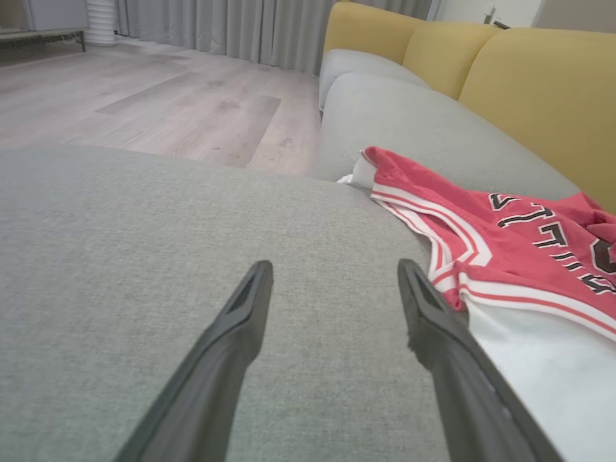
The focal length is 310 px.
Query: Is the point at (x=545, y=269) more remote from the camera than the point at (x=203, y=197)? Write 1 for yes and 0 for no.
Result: 0
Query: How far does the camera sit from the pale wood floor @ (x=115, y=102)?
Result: 1.55 m.
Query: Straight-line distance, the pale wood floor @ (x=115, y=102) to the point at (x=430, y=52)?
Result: 1.72 m.
